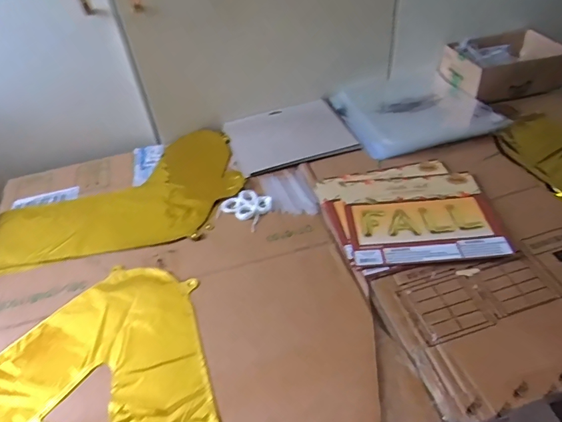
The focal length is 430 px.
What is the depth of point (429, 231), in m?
0.553
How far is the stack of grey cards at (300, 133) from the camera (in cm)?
73.3
